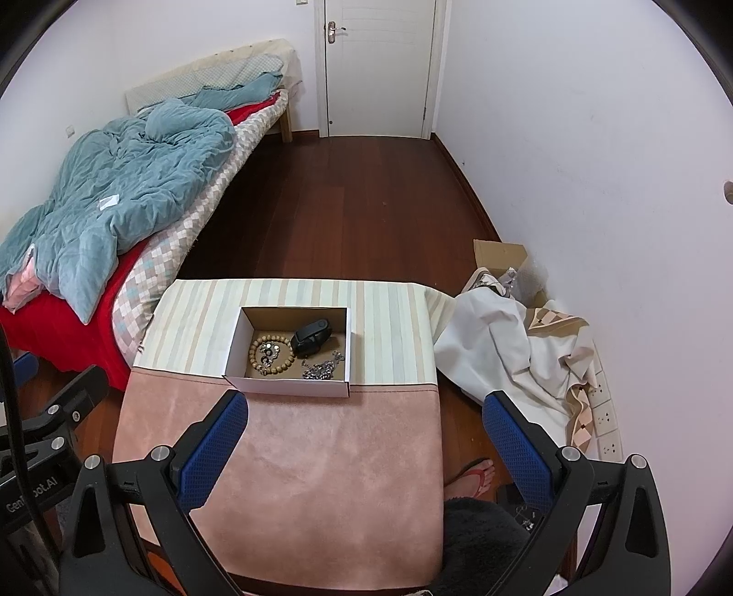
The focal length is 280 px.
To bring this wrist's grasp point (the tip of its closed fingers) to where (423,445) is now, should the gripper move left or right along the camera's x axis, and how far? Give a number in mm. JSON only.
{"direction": "right", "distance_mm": 85}

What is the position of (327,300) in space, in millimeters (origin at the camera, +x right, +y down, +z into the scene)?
(-68, -23, 523)

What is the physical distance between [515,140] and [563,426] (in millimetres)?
1103

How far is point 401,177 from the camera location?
1.652m

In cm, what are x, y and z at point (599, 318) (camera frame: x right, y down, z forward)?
(67.0, 1.7, 59.9)

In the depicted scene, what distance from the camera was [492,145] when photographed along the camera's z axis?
3.706ft

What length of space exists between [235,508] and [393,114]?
2514 millimetres

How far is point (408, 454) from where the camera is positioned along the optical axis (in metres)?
0.371

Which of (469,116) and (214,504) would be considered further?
(469,116)

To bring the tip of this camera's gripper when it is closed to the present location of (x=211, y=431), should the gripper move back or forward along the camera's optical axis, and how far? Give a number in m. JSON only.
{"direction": "back", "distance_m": 0.055}

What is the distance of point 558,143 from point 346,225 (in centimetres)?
102.1

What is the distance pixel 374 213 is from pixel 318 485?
4.301ft

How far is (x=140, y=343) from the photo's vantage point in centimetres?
45.1

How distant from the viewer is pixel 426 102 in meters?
1.776

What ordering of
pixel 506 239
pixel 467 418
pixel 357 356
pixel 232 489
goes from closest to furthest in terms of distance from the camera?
1. pixel 232 489
2. pixel 357 356
3. pixel 467 418
4. pixel 506 239

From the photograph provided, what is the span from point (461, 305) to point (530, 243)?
0.436 m

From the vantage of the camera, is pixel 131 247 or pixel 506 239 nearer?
pixel 131 247

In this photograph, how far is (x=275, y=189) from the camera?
1.542m

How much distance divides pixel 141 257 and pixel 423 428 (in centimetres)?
75.0

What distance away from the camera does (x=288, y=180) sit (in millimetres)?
1603

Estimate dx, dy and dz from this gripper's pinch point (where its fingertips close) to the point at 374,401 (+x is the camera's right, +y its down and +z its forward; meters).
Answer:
(0.014, 0.099, 0.288)

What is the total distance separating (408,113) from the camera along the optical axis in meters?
1.877

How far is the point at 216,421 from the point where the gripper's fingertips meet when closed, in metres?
0.071

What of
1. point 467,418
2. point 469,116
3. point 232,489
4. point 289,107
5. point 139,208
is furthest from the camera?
point 289,107

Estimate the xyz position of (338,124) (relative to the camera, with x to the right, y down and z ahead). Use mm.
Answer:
(-214, -1549, 1964)

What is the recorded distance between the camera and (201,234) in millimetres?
1293
